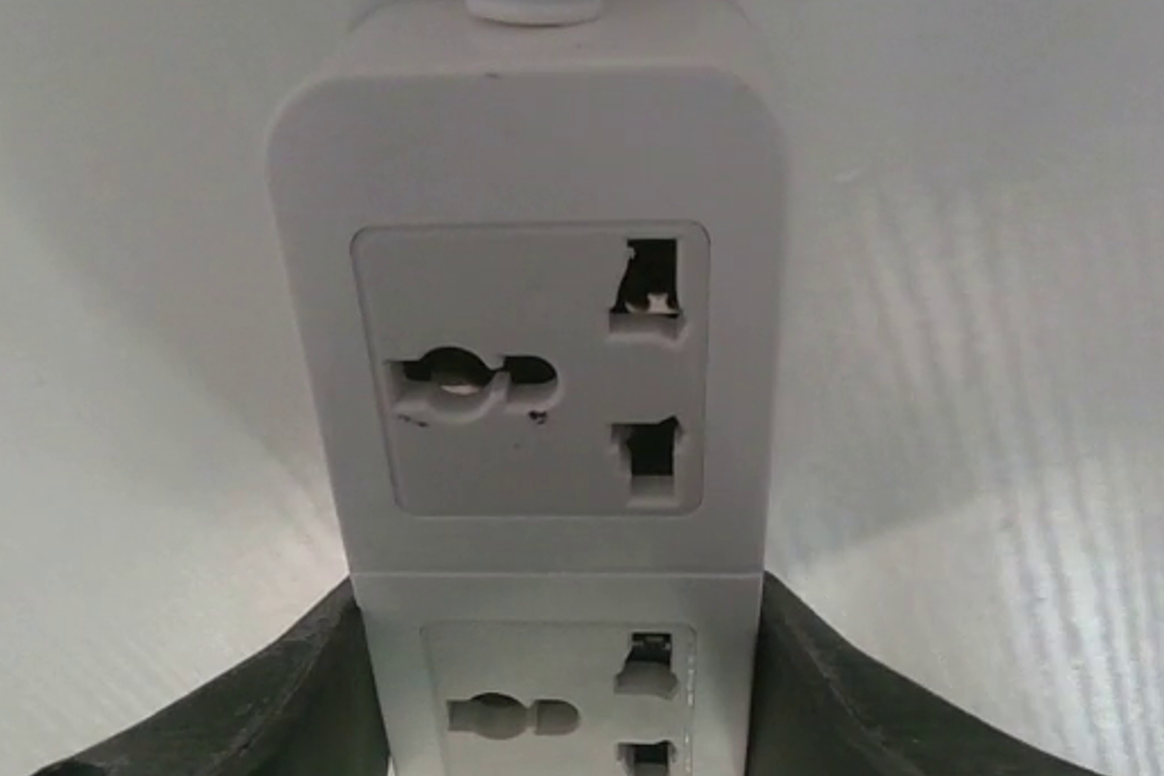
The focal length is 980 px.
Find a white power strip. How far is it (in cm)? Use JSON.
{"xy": [526, 177], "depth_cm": 8.9}
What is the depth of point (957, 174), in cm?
11.5
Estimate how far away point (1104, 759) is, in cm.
17.0
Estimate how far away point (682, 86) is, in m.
0.09
